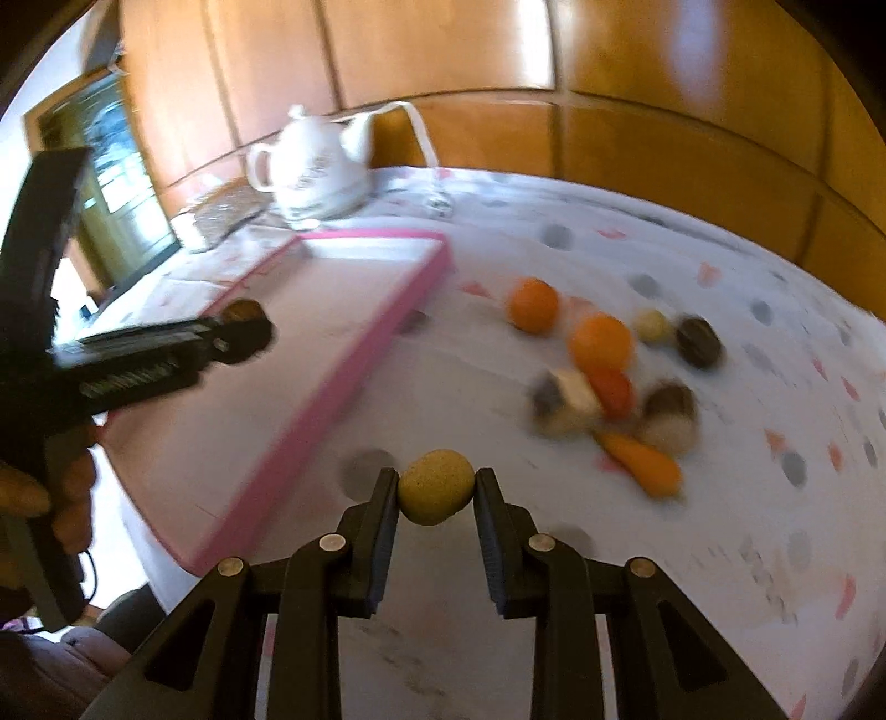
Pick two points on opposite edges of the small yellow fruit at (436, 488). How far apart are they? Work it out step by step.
Real size ≈ 2.2 cm
Opposite edges: (418, 459), (453, 514)
Apparent size = sqrt((453 - 418)^2 + (514 - 459)^2) = 65 px
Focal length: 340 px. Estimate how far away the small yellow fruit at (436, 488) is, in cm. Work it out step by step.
Distance from the camera = focal length * real size / apparent size = 340 * 2.2 / 65 = 11.5 cm
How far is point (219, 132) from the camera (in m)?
0.575
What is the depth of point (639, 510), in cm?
13.8
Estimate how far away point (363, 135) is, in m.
0.376
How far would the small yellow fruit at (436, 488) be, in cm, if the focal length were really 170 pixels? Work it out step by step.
Distance from the camera = focal length * real size / apparent size = 170 * 2.2 / 65 = 5.8 cm
